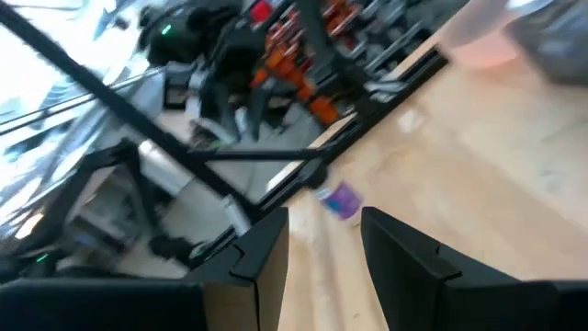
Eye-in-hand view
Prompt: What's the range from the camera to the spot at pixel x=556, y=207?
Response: 25.5 centimetres

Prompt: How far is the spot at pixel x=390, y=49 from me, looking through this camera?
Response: 206.0 centimetres

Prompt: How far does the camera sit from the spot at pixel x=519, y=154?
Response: 31.9 centimetres

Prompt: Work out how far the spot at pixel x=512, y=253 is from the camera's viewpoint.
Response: 25.7 centimetres

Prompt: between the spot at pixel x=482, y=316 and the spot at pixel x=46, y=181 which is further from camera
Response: The spot at pixel x=46, y=181

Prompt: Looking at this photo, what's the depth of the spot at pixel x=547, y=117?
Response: 32.3 centimetres

